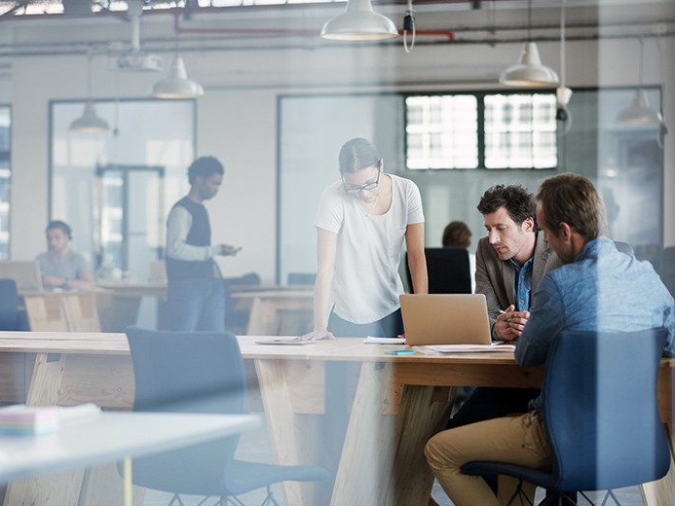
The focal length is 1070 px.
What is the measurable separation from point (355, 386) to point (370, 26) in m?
2.15

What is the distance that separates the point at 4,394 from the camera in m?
3.41

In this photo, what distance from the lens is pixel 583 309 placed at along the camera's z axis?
2.69 m

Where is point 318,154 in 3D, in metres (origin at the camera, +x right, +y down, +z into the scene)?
(-0.18, -0.95, 10.29)

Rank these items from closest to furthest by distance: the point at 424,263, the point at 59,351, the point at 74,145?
the point at 59,351
the point at 424,263
the point at 74,145

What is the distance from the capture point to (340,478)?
315cm

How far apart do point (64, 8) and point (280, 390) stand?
21.3 feet

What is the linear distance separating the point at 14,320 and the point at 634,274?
4406 mm

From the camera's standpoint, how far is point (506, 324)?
3.39m

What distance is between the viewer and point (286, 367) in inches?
126

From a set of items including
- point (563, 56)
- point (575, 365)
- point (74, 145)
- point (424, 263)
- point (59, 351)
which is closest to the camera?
point (575, 365)

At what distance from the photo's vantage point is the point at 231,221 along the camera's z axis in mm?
10478

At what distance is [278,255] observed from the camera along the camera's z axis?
10380mm

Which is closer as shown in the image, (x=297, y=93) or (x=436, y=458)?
(x=436, y=458)

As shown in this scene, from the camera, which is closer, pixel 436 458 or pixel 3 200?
pixel 436 458

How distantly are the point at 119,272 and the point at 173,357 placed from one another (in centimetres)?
712

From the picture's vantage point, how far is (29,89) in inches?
431

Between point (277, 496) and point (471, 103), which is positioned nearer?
point (277, 496)

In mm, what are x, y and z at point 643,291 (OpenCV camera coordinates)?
(795, 100, 2796)

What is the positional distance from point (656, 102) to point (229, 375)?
130 centimetres

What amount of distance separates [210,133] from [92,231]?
1.58 m

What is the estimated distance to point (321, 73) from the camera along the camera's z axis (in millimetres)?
10202

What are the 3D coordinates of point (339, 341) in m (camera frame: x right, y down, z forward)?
(0.01, 0.29, 3.55)
